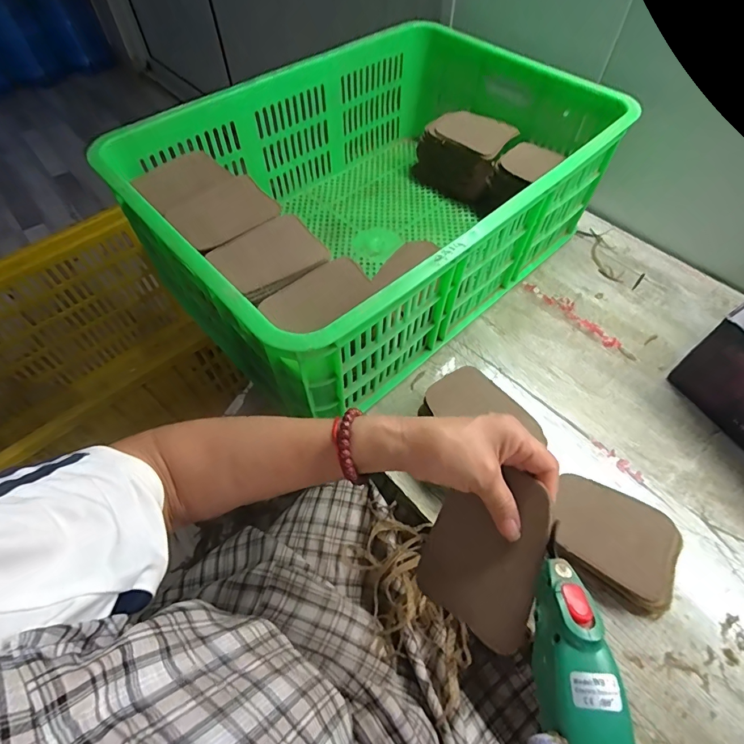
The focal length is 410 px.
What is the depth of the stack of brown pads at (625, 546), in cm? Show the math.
Opposite edges: (553, 513), (675, 574)
True size ≈ 14.2 cm
Size in the image = √((675 - 553)² + (574 - 513)²) = 136 px
Distance from the camera = focal length · true size / size in the image = 410 · 14.2 / 136 = 42.8 cm
